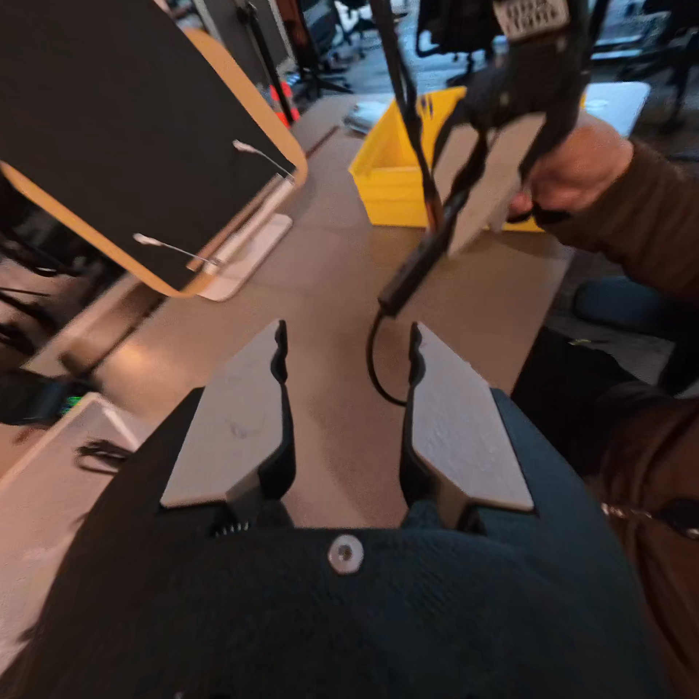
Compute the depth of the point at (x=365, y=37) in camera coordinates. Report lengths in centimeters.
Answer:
approx. 336.7 cm
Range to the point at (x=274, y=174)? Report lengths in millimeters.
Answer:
approx. 474 mm
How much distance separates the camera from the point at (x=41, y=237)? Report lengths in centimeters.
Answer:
approx. 137.3 cm
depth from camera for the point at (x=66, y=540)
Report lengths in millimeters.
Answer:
approx. 353 mm
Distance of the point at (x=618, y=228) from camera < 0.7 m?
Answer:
yes
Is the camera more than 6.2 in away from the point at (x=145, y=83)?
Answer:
yes
